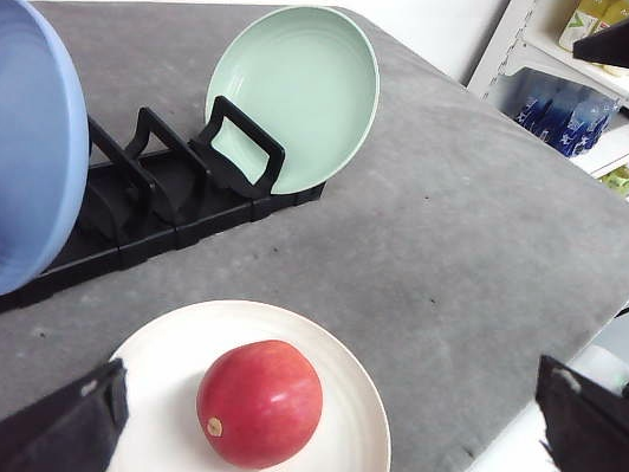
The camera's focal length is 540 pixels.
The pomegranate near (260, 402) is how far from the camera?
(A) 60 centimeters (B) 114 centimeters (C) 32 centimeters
(C) 32 centimeters

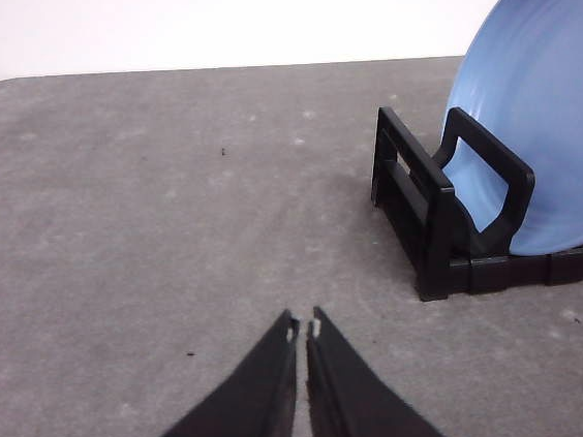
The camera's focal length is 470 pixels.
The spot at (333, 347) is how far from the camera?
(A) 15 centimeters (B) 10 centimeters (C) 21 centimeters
(B) 10 centimeters

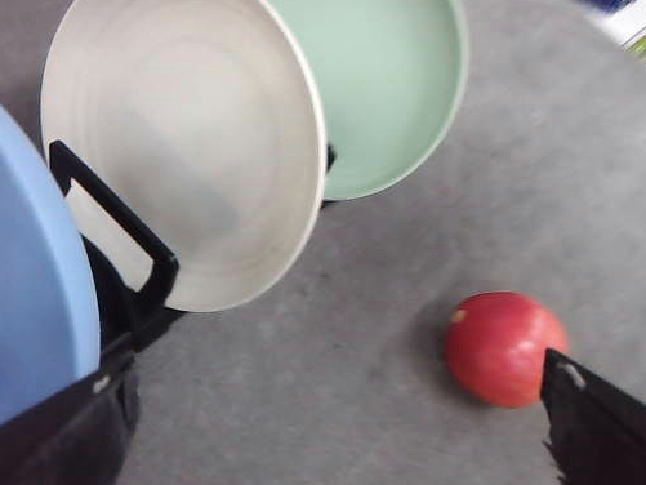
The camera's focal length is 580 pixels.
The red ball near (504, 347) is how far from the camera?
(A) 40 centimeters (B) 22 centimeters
(A) 40 centimeters

